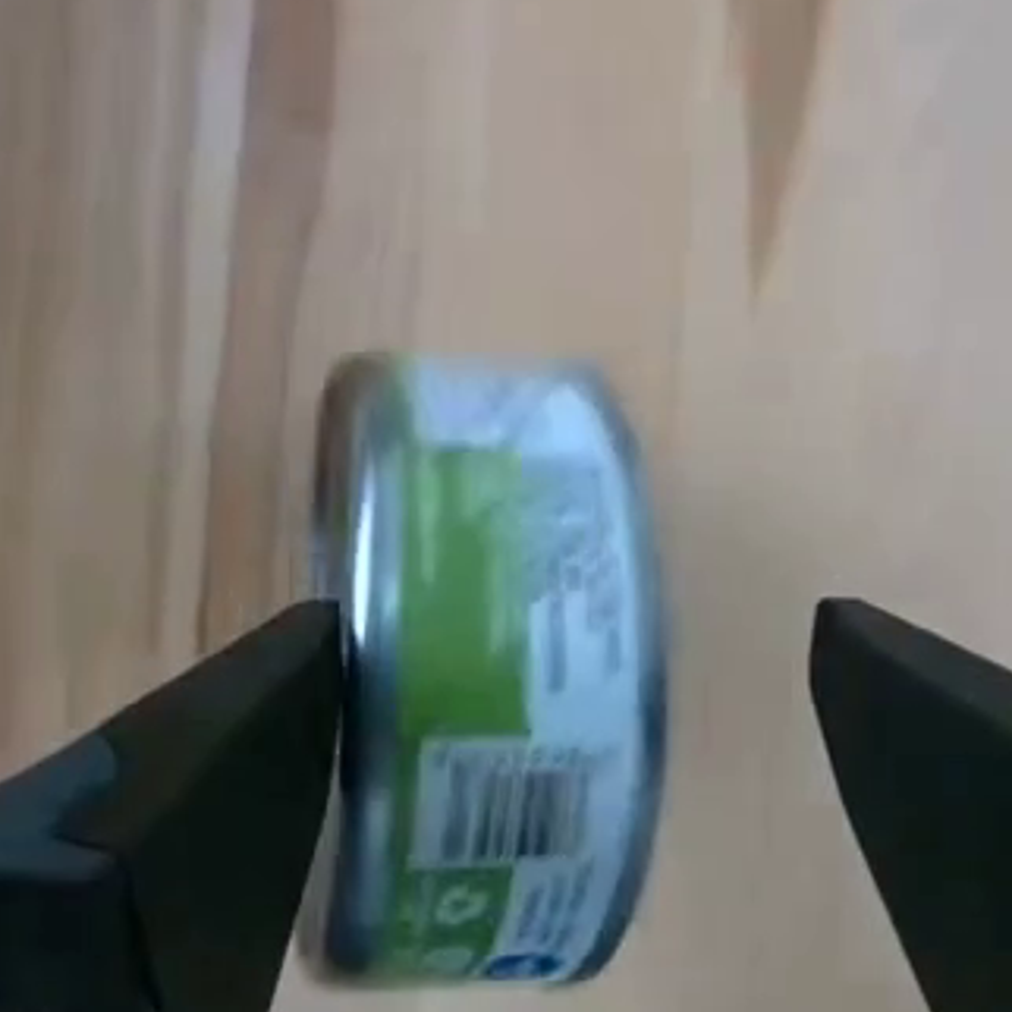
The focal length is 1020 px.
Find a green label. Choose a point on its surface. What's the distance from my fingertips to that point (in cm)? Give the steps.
Where the fingertips would meet: pixel (590, 653), depth ≈ 11.0 cm
Green label: pixel (498, 699), depth ≈ 9.9 cm
Ahead = object depth − fingertip depth = 9.9 − 11.0 = -1.1 cm
Right of the fingertips ≈ -1.0 cm
Down from the fingertips ≈ 0.3 cm
Distance = √(ahead² + right² + down²) = √((-1.1)² + (-1.0)² + 0.3²) = 1.5 cm
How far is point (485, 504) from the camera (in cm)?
10.5
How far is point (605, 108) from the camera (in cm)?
19.6
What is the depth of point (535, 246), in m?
0.191
